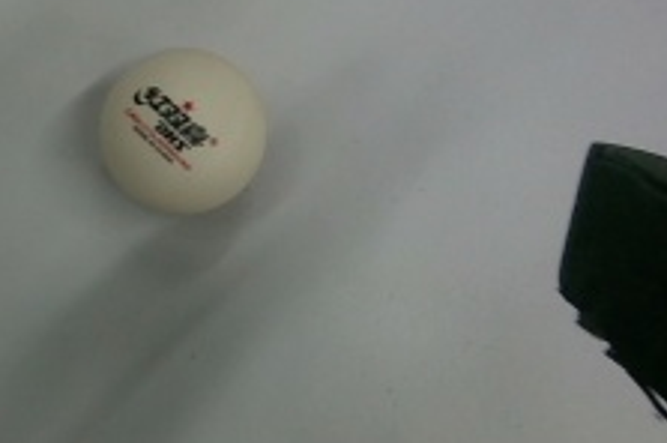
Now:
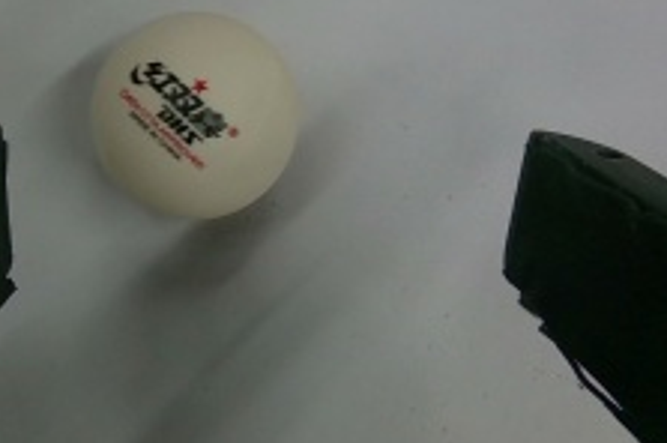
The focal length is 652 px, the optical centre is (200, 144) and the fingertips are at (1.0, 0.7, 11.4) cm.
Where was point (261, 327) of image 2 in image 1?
[232, 312]
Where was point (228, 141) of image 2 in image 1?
[210, 149]
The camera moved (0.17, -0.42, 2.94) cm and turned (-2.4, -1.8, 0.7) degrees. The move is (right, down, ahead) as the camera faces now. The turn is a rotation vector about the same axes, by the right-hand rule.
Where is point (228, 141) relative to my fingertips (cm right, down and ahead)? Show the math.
Same point in image 1: (210, 149)
Lens distortion: small
With the camera's turn undone = (210, 149) rotated by (2.4, 1.8, -0.7) degrees = (230, 121)
Disparity in y = 121 − 141 = -20 px
Pixels from centre = 121 − 144 = -23 px
Depth = (focal length × move down − pixels from centre × move ahead) ÷ disparity = (652 × (-0.42) − (-23) × 2.94) ÷ (-20) = (-273.84 − (-67.62)) ÷ (-20) = -206.22 ÷ (-20) = 10.3 cm
Right of the camera = (x − centre x) × depth ÷ focal length = (228 − 200) × 10.3 ÷ 652 = 0.4 cm
Down from the camera = (y − centre y) × depth ÷ focal length = (141 − 144) × 10.3 ÷ 652 = 0.0 cm
Offset = (right, down, depth) − fingertips = (0.4, 0.0, 10.3) − (1.0, 0.7, 11.4) = (-0.6, -0.7, -1.1) cm
Between the fingers? maybe
